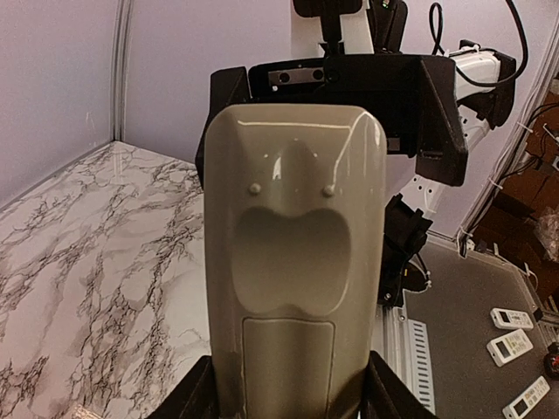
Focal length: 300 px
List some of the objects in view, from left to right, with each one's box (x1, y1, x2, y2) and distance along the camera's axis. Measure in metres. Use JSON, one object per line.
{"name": "brown cardboard box", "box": [480, 206, 522, 239], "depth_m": 1.768}
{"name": "white remote control", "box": [487, 330, 534, 367], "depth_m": 0.420}
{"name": "white remote control", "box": [491, 308, 534, 330], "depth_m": 0.487}
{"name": "brown cardboard box", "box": [502, 169, 548, 207], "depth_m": 1.596}

